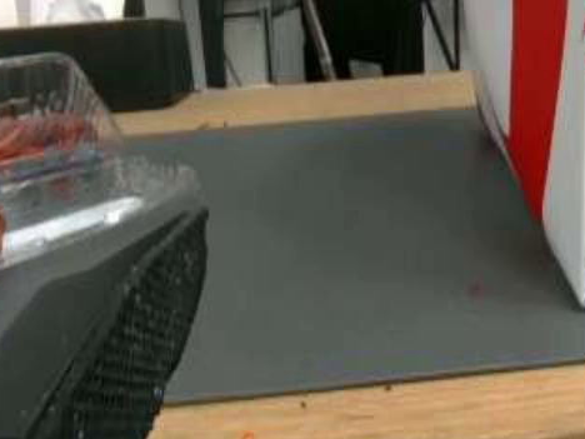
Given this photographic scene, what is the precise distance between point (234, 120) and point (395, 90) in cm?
19.9

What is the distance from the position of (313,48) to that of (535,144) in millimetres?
2626

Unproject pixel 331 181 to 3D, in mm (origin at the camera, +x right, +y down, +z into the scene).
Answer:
(28, -19, 410)

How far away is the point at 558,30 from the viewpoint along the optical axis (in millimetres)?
215

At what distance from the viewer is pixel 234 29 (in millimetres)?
1933

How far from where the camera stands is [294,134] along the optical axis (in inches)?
22.03

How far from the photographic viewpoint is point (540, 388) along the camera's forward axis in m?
0.181

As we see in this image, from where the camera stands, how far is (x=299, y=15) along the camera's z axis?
273.6cm

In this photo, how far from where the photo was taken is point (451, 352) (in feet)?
0.678

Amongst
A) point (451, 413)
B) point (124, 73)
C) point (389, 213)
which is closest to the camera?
point (451, 413)

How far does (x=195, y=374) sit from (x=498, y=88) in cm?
18.0

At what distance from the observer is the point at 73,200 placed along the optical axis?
445mm

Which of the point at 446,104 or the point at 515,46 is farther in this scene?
the point at 446,104

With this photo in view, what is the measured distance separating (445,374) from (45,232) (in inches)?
10.43

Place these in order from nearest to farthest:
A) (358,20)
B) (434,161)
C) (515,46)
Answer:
(515,46)
(434,161)
(358,20)

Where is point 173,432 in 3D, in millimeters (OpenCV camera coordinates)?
(-36, 51, 204)

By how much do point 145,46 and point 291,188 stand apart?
1.296 feet

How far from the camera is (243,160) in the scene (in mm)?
497

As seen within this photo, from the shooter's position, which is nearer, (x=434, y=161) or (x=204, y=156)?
(x=434, y=161)

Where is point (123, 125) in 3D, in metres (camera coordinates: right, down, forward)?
(-0.175, -0.075, 0.687)

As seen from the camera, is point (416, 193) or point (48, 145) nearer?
point (416, 193)

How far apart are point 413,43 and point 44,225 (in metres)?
2.289

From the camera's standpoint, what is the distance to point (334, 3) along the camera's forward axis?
2.811 metres
